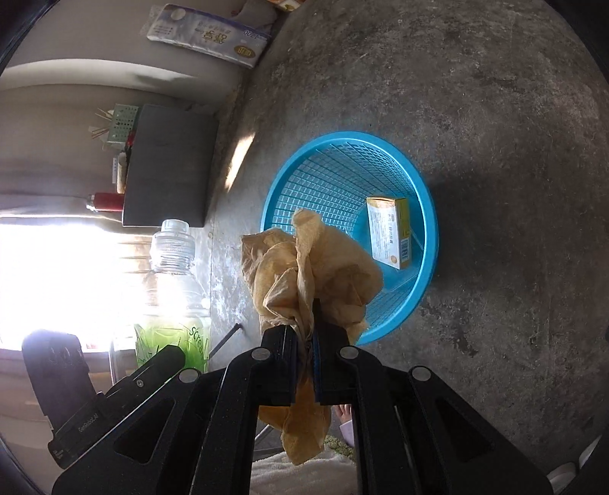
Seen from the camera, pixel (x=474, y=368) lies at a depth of 29.0 cm.
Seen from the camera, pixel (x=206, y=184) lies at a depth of 101.5 cm.
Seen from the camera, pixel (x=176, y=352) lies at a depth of 13.2 cm.
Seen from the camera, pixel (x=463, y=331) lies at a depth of 31.5 cm.
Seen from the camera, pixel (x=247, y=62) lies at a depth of 72.7 cm.
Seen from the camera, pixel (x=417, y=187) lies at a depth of 18.3 cm.
